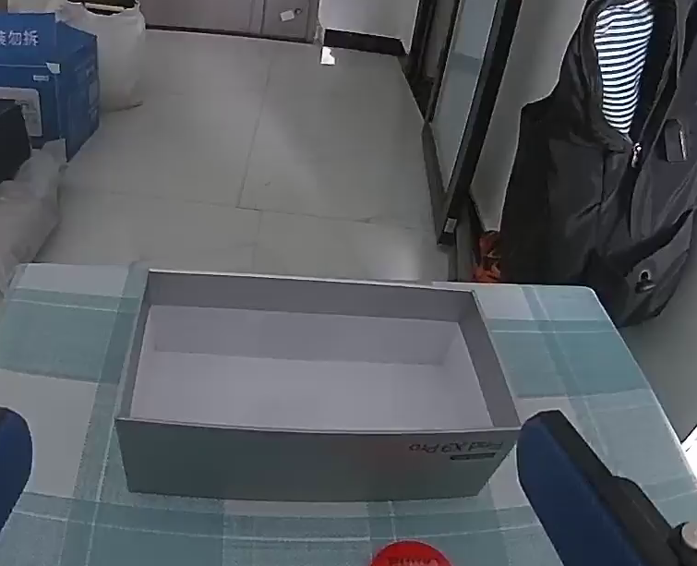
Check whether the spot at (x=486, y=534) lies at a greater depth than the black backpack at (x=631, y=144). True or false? false
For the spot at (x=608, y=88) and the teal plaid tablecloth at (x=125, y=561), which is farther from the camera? spot at (x=608, y=88)
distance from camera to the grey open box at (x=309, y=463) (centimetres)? 24.1
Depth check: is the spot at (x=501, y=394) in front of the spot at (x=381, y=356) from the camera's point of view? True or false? true
